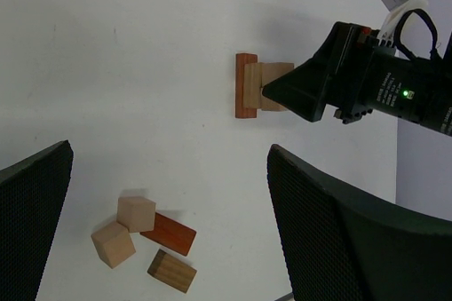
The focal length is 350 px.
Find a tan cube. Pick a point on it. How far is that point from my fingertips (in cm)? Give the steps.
Where the fingertips would meet: pixel (166, 148), depth ≈ 14.9 cm
Tan cube: pixel (135, 210), depth ≈ 36.0 cm
Forward = object depth − fingertip depth = 36.0 − 14.9 = 21.1 cm
Right of the fingertips ≈ -4.1 cm
Down from the fingertips ≈ 9.0 cm
Straight-line distance = √(forward² + right² + down²) = √(21.1² + (-4.1)² + 9.0²) = 23.3 cm
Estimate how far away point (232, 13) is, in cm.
47.9
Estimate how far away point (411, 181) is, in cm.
81.9
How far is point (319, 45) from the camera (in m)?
0.605
